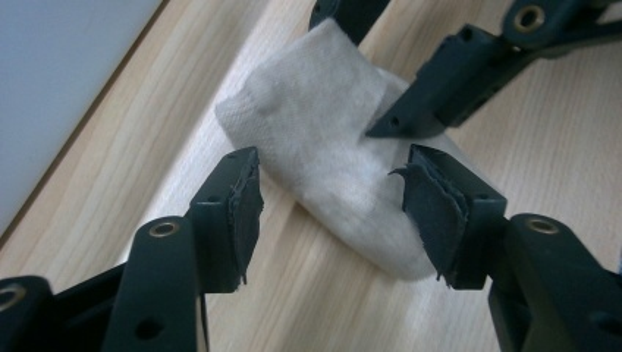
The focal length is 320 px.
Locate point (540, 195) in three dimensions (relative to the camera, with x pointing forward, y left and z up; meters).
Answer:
(0.127, -0.092, -0.008)

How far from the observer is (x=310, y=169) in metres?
0.106

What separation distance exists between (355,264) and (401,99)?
65mm

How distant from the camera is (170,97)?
140mm

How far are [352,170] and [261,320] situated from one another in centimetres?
6.4

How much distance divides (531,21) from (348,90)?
0.157 feet

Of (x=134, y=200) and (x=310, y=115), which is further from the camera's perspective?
(x=134, y=200)

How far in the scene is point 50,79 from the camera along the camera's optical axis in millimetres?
113

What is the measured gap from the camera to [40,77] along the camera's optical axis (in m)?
0.110

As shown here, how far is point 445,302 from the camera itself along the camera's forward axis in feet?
0.386

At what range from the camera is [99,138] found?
136 mm

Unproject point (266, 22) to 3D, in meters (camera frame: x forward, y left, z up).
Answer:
(0.150, 0.021, 0.073)

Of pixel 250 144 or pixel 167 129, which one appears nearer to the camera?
pixel 250 144

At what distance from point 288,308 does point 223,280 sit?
47 mm

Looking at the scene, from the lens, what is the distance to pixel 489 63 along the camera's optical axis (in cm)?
8.2

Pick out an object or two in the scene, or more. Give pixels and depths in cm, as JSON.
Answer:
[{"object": "cloth", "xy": [316, 125], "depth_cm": 10.1}]

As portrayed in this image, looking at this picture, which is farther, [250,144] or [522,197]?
[522,197]

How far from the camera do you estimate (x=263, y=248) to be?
0.123m
